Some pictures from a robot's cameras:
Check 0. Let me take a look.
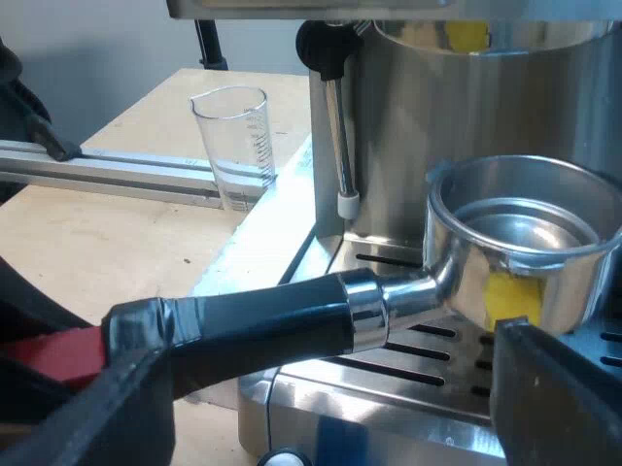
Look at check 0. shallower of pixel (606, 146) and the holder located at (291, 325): The holder located at (291, 325).
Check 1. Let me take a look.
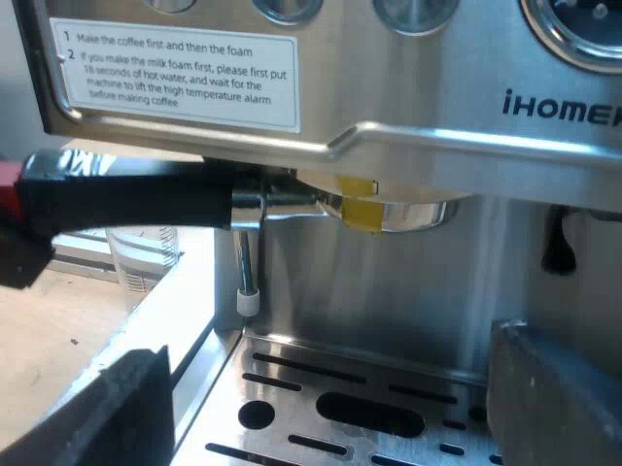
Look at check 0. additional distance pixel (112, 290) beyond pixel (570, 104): 16 centimetres.
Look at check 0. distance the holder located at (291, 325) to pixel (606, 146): 20 centimetres.
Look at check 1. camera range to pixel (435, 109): 15 centimetres.
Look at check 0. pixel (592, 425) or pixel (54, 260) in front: Pixel (592, 425).
